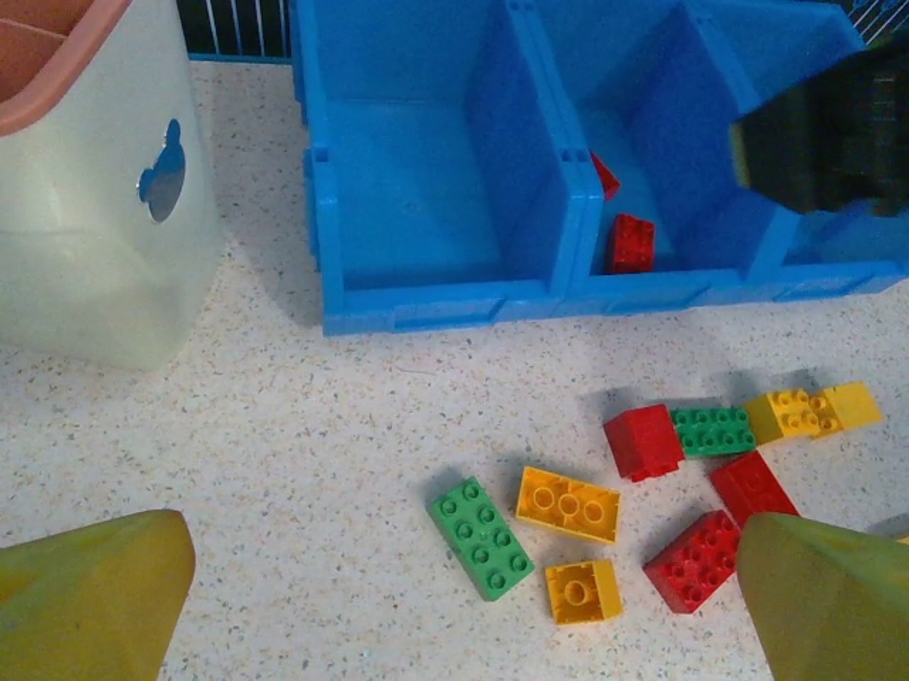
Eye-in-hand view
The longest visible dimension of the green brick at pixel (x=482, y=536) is 63 millimeters.
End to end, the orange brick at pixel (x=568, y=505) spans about 63 millimeters.
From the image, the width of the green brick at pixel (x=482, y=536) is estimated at 33 millimeters.
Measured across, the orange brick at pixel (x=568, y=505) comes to 33 millimeters.
